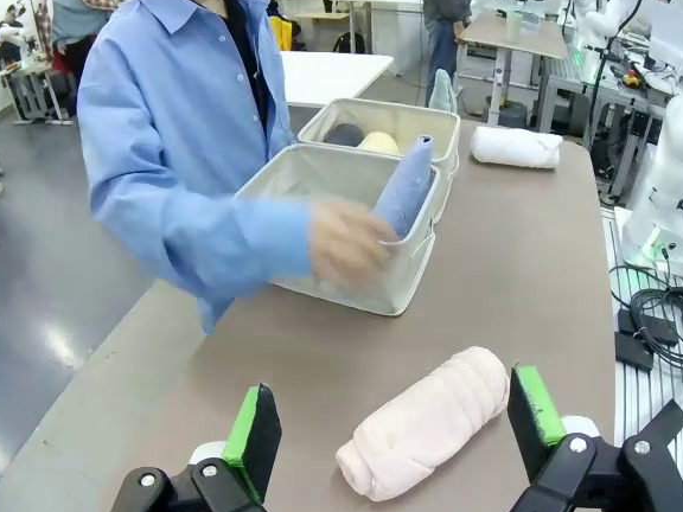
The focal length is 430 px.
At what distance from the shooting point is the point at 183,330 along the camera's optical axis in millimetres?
1745

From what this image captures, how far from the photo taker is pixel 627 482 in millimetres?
76

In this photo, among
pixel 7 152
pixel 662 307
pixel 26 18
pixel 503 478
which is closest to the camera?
pixel 503 478

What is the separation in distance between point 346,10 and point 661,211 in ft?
13.127

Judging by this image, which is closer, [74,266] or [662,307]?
[662,307]

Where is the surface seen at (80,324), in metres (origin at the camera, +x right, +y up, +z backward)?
(-1.268, -0.324, -1.798)

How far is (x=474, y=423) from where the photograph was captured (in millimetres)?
441

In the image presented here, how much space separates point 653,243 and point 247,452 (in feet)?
3.594

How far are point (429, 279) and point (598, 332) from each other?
290 millimetres

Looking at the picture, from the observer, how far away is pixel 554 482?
7.7 centimetres

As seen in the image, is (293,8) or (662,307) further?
(293,8)

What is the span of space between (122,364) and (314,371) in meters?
1.400

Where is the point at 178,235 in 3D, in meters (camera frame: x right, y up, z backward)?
(-0.189, 0.025, -0.473)

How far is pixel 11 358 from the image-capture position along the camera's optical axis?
5.369 feet

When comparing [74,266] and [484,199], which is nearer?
[484,199]

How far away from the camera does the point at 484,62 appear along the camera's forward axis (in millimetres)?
4115

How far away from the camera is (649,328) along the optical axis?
2.378 ft

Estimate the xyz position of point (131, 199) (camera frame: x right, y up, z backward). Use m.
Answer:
(-0.259, 0.070, -0.483)

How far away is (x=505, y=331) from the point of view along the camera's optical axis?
0.598 metres

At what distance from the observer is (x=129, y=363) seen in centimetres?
161.2

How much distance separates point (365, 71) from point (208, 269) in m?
1.287

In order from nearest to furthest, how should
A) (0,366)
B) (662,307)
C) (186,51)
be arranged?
1. (186,51)
2. (662,307)
3. (0,366)

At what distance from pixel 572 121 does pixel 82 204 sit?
3509 millimetres
